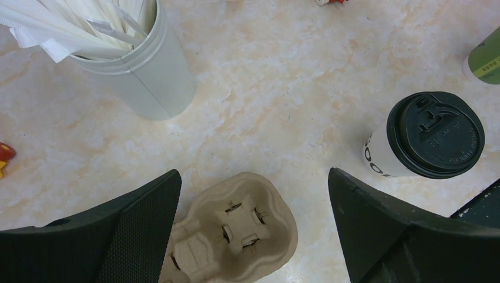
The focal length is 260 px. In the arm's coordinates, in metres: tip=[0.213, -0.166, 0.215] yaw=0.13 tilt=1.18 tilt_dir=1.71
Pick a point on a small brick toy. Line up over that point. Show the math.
Small brick toy: pixel (7, 152)
Where the gripper would land: (255, 198)
Offset right in the picture ≈ -0.343 m
Offset up in the picture ≈ 0.062 m
Picture right, in the arm's axes = (cos(yaw), sin(yaw)) = (cos(0.13), sin(0.13)) = (0.992, 0.130)
Picture up, in the arm's axes = (-sin(yaw), cos(yaw)) = (-0.130, 0.992)
Move = offset right × picture right + offset up × picture up = -0.343 × (0.992, 0.130) + 0.062 × (-0.130, 0.992) = (-0.348, 0.017) m
New position = tip + move = (0.213, -0.166) + (-0.348, 0.017) = (-0.135, -0.149) m
Length of the move = √((-0.348)² + 0.017²) = 0.348 m
Lined up already (within 0.02 m)? 0.348 ≥ 0.02, so no
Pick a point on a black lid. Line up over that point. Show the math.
Black lid: pixel (434, 127)
Where the gripper would land: (255, 198)
Offset right in the picture ≈ 0.174 m
Offset up in the picture ≈ 0.062 m
Picture right, in the arm's axes = (cos(yaw), sin(yaw)) = (cos(0.13), sin(0.13)) = (0.992, 0.130)
Picture up, in the arm's axes = (-sin(yaw), cos(yaw)) = (-0.130, 0.992)
Move = offset right × picture right + offset up × picture up = 0.174 × (0.992, 0.130) + 0.062 × (-0.130, 0.992) = (0.165, 0.084) m
New position = tip + move = (0.213, -0.166) + (0.165, 0.084) = (0.378, -0.082) m
Length of the move = √(0.165² + 0.084²) = 0.185 m
Lined up already (within 0.02 m)? 0.185 ≥ 0.02, so no
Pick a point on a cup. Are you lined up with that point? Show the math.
Cup: pixel (148, 76)
Where the gripper would land: (255, 198)
Offset right in the picture ≈ -0.114 m
Offset up in the picture ≈ 0.119 m
Picture right, in the arm's axes = (cos(yaw), sin(yaw)) = (cos(0.13), sin(0.13)) = (0.992, 0.130)
Picture up, in the arm's axes = (-sin(yaw), cos(yaw)) = (-0.130, 0.992)
Move = offset right × picture right + offset up × picture up = -0.114 × (0.992, 0.130) + 0.119 × (-0.130, 0.992) = (-0.129, 0.103) m
New position = tip + move = (0.213, -0.166) + (-0.129, 0.103) = (0.084, -0.063) m
Length of the move = √((-0.129)² + 0.103²) = 0.165 m
Lined up (within 0.02 m)? 0.165 ≥ 0.02, so no
